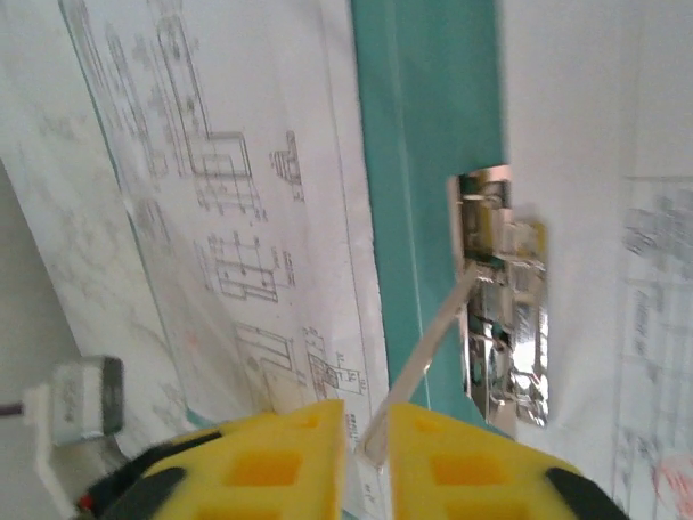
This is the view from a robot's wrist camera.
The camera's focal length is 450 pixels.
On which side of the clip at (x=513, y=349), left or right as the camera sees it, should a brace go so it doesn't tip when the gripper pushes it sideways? Right.
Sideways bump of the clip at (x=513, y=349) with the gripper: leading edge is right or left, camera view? Right.
